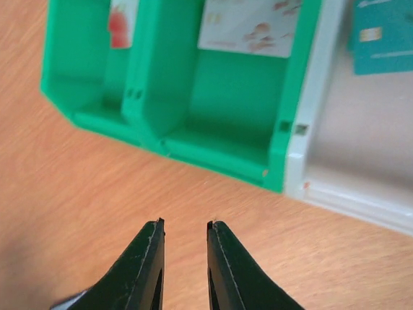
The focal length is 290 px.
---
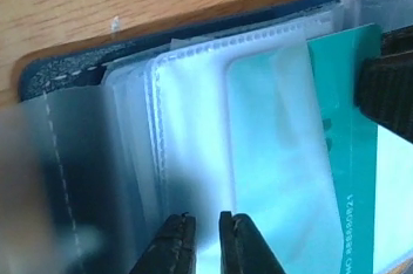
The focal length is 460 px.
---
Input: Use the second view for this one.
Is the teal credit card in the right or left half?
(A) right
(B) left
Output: (A)
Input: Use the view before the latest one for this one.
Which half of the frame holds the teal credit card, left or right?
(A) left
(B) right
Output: (B)
